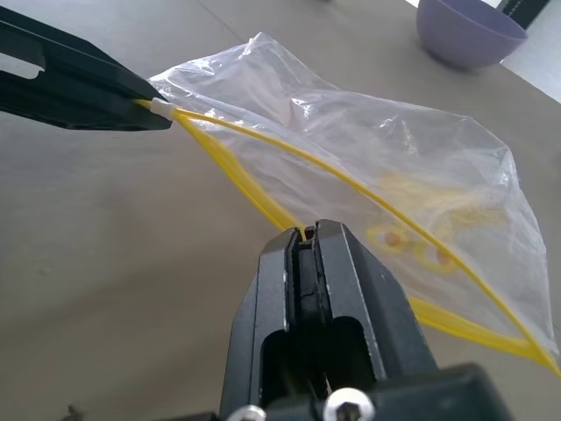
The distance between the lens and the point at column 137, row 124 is 14cm.
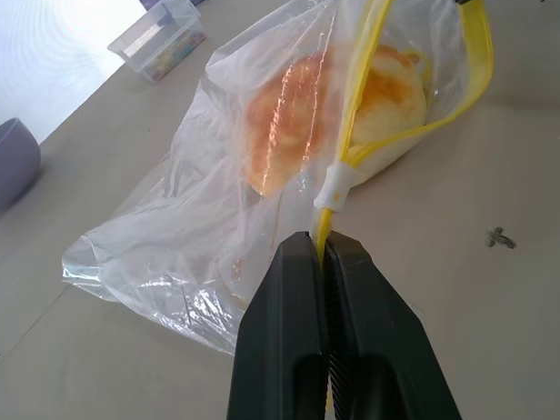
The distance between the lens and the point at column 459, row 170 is 14cm.
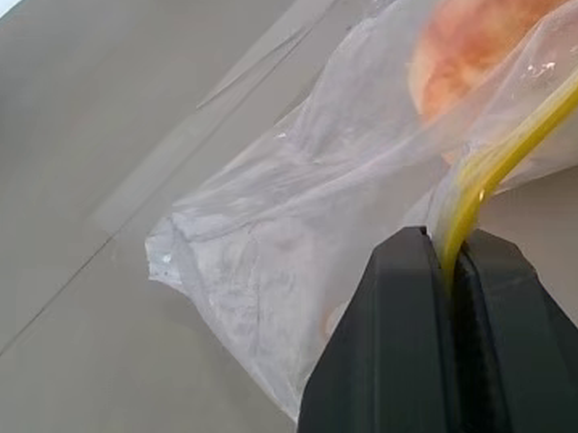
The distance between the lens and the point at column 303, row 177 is 22cm.
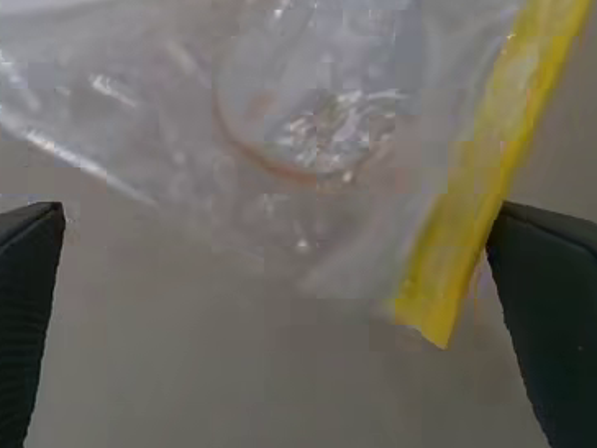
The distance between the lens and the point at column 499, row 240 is 10cm.
